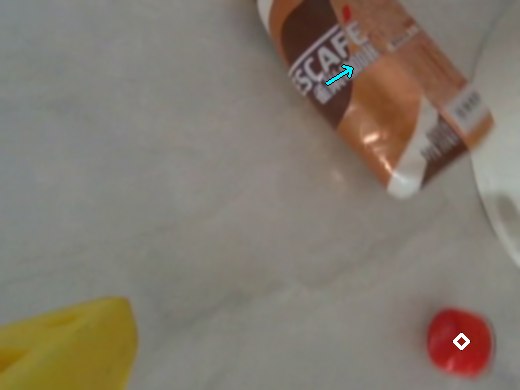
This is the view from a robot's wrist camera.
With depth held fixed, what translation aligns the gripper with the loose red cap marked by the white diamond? About 6.2 cm to the right and 9.7 cm down.
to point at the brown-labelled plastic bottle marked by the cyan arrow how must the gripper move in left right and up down The offset is 1.0 cm to the right and 2.3 cm up.
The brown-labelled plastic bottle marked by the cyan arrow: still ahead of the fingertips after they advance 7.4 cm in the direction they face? Yes
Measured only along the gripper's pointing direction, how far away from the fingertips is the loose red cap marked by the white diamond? It's 7.9 cm.
